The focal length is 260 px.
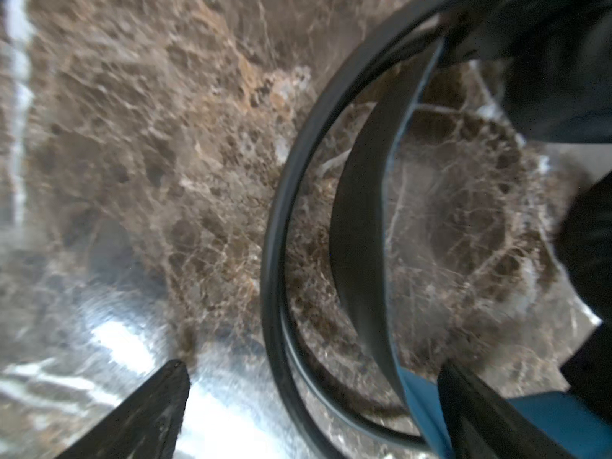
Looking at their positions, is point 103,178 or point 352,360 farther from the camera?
point 352,360

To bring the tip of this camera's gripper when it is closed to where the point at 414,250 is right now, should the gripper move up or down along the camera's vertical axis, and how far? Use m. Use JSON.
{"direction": "up", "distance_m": 0.042}

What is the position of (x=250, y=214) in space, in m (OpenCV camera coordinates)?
(-0.022, -0.005, 0.102)

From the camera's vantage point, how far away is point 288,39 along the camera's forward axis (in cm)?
9.8

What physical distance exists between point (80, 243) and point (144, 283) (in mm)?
24

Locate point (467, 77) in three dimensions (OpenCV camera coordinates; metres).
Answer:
(0.074, -0.065, 0.115)

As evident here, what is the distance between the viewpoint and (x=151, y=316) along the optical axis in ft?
0.326

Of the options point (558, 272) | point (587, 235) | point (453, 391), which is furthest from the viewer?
point (558, 272)

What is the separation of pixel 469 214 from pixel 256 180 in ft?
0.335

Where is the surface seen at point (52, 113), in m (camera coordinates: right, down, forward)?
(-0.083, -0.036, 0.086)

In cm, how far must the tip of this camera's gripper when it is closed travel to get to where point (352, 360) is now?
3.3

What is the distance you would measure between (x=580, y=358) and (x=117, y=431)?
0.628 ft

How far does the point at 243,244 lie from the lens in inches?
4.06

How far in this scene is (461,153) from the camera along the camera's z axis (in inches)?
4.67

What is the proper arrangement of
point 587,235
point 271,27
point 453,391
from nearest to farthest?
point 453,391
point 271,27
point 587,235

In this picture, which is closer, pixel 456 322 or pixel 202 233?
pixel 202 233

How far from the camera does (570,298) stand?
5.66 inches

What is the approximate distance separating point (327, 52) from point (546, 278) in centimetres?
15.8

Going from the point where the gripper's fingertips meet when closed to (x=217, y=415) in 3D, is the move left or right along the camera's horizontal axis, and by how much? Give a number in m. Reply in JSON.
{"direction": "left", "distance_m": 0.039}

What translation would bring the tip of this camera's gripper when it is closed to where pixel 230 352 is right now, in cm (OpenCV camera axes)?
(-3.3, -0.3, 1.3)

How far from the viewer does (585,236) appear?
0.394ft

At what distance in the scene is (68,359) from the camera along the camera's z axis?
0.095m

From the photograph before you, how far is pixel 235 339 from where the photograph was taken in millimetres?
107

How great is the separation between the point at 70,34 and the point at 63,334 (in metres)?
0.095

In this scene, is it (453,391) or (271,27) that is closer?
(453,391)

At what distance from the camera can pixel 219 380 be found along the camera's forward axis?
10.8cm

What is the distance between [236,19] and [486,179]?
127 millimetres
